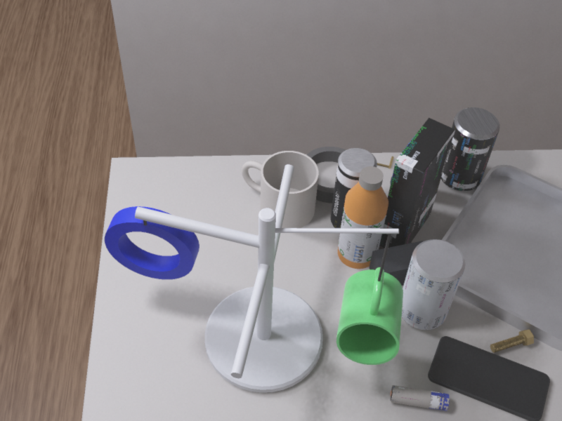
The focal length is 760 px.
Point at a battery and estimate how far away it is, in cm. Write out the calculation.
Pixel: (419, 398)
Opposite edges: (390, 393), (448, 402)
Size in the image = sqrt((448 - 390)^2 + (402 - 393)^2) = 59 px
Actual size ≈ 7.2 cm
Distance = focal length * actual size / size in the image = 760 * 7.2 / 59 = 92.7 cm
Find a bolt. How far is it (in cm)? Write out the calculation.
Pixel: (513, 341)
Opposite edges: (490, 345), (533, 335)
Size in the image = sqrt((533 - 490)^2 + (345 - 335)^2) = 44 px
Actual size ≈ 5.9 cm
Distance = focal length * actual size / size in the image = 760 * 5.9 / 44 = 101.9 cm
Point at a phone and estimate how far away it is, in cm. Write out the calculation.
Pixel: (489, 378)
Opposite edges: (433, 357), (545, 400)
Size in the image = sqrt((545 - 433)^2 + (400 - 357)^2) = 120 px
Actual size ≈ 14.5 cm
Distance = focal length * actual size / size in the image = 760 * 14.5 / 120 = 91.8 cm
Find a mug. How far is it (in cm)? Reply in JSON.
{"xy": [301, 180], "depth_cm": 115.0}
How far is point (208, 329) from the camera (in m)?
0.999
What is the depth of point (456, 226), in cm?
112.3
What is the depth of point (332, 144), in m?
1.602
